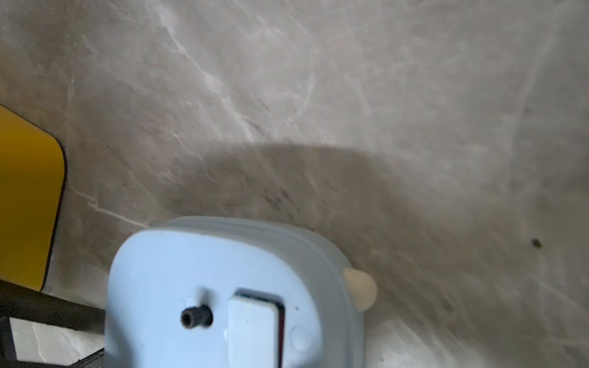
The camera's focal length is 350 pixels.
Question: Depth estimate for the yellow clock @ (13, 185), please. Measure in cm.
Answer: 17.8 centimetres

Question: The thin red strip @ (281, 336) — depth in cm?
Answer: 9.4 centimetres

Question: Measure the straight-line distance from the thin red strip @ (281, 336) to the yellow clock @ (13, 185). Measure in cm.
Answer: 17.0 centimetres

Question: Distance of the surface at (225, 37) from the lens in cm?
Answer: 15.4 centimetres

Question: Camera-to-surface at (251, 161) range in cm?
Answer: 14.7 centimetres

Question: Does the surface at (542, 252) or the surface at (11, 339) sit farther from the camera?
Answer: The surface at (11, 339)

Question: Estimate how far the surface at (542, 252) lies from the surface at (546, 152) in the physical scene. Measure in cm.
Answer: 2.7 centimetres

